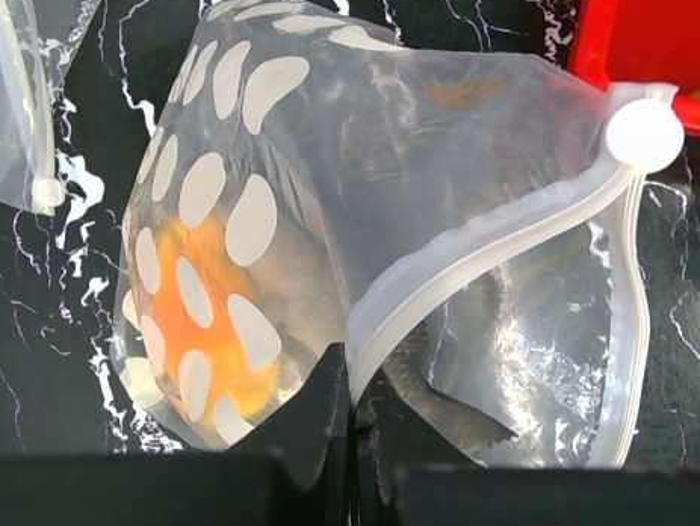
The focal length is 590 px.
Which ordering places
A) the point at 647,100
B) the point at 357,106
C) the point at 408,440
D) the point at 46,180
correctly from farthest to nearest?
1. the point at 46,180
2. the point at 357,106
3. the point at 647,100
4. the point at 408,440

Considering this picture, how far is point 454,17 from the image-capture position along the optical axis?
1.114ft

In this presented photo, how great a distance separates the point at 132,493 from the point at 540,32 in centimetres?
35.8

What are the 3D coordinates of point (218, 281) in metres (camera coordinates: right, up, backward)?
(-0.045, -0.007, -0.205)

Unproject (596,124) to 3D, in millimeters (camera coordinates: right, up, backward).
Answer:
(57, 32, -137)

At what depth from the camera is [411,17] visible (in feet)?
1.119

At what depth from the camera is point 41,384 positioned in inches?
14.45

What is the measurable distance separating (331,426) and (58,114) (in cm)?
33.3

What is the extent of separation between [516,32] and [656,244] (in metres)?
0.148

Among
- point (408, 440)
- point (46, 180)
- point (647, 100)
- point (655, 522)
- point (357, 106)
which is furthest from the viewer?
point (46, 180)

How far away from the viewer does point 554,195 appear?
0.125 metres

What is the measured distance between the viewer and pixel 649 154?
126 millimetres

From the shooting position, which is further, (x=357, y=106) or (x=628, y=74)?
(x=628, y=74)

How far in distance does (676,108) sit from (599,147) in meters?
0.164

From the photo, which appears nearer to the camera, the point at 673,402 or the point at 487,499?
the point at 487,499

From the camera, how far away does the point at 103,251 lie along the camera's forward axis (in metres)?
0.359

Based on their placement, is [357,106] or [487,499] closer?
[487,499]

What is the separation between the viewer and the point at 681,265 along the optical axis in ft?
1.123

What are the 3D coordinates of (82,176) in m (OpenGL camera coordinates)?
(-0.160, 0.052, -0.357)

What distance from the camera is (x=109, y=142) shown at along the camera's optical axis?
1.163 ft

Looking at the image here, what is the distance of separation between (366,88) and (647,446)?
293 mm

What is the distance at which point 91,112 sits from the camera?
1.161 feet

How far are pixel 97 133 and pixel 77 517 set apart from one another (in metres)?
0.361
